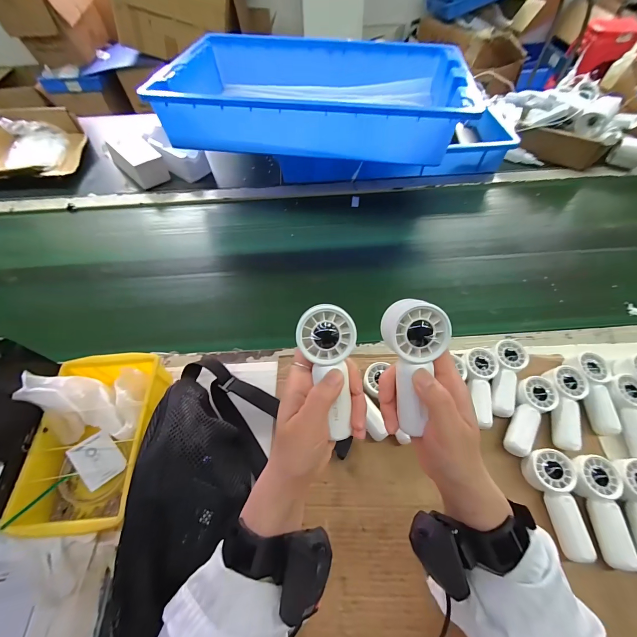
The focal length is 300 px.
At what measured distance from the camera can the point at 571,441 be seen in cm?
38.2

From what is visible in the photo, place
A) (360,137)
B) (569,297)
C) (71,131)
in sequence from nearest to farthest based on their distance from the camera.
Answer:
(569,297)
(360,137)
(71,131)

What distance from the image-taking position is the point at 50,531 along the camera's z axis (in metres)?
0.33

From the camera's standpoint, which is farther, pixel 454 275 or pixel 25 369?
pixel 454 275

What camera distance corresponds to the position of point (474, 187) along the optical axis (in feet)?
2.29

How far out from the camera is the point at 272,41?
2.601ft

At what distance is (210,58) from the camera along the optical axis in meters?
0.74

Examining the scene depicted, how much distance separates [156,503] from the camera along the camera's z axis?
28.6 cm

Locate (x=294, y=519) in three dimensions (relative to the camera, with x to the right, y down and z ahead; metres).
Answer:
(-0.022, 0.180, 0.267)

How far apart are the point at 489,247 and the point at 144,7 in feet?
7.31

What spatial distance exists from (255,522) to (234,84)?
1.02m

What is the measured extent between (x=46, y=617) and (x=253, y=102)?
785 millimetres

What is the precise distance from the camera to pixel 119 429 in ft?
1.23

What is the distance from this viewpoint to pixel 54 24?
5.472 ft

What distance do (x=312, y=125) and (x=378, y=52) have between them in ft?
1.30

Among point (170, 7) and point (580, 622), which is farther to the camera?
point (170, 7)

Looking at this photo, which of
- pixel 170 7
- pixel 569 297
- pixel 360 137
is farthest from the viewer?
pixel 170 7

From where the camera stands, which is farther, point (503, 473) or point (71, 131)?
point (71, 131)

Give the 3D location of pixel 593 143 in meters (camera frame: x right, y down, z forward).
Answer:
(0.628, -0.400, 0.682)

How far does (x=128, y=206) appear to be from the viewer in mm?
701

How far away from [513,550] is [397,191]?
66.6cm

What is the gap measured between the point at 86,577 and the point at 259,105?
74.5 cm

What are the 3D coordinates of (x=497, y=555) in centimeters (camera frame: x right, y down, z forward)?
(14.2, 18.8, 23.6)
